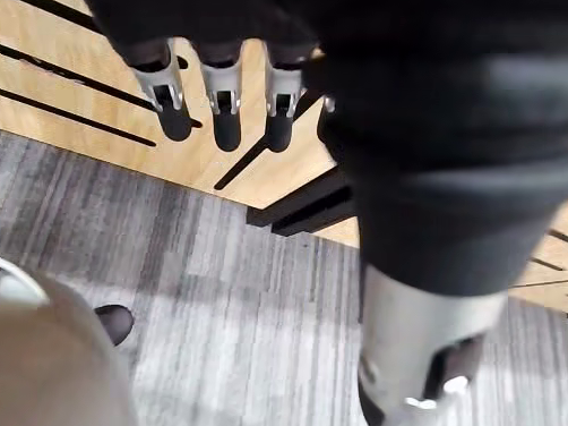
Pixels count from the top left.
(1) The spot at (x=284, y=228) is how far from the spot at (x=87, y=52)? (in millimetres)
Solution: 475 millimetres
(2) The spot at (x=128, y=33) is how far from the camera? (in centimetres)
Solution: 8.6 centimetres
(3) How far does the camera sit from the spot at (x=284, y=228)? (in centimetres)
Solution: 71.5 centimetres
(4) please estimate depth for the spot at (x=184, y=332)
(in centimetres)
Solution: 61.7 centimetres
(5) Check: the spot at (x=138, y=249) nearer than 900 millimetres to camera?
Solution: Yes
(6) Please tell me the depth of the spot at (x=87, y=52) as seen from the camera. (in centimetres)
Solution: 31.7 centimetres
